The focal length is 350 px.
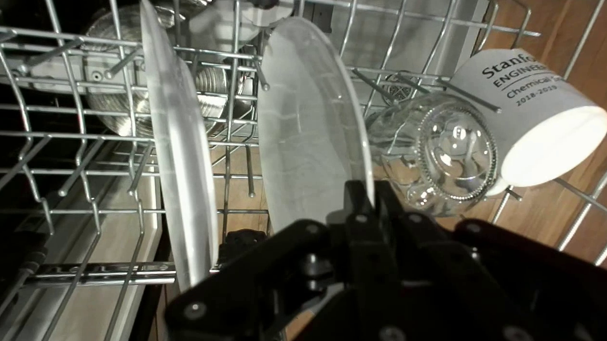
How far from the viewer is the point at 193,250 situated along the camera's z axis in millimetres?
151

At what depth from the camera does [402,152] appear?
8.01 inches

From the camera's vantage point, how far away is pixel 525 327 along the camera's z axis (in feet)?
0.231

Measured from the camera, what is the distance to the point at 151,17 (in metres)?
0.168

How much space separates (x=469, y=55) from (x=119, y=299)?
73.1cm

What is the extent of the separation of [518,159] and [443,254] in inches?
8.25

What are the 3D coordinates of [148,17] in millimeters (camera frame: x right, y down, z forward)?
(-73, -72, 168)

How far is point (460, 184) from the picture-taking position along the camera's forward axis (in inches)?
7.97

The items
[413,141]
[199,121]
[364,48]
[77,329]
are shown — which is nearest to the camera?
[199,121]

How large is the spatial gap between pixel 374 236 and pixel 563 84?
0.241 meters

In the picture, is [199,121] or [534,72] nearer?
[199,121]

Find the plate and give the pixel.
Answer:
(304, 126)

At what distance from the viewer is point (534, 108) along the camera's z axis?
25.2 centimetres

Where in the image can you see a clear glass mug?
(453, 145)

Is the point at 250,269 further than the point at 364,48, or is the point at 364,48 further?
the point at 364,48

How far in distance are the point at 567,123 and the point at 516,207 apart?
3.766ft

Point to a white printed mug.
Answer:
(521, 107)

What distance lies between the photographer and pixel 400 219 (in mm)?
132

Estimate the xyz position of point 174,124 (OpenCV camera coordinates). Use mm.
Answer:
(-51, -18, 140)

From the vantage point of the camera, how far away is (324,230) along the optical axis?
0.122 metres
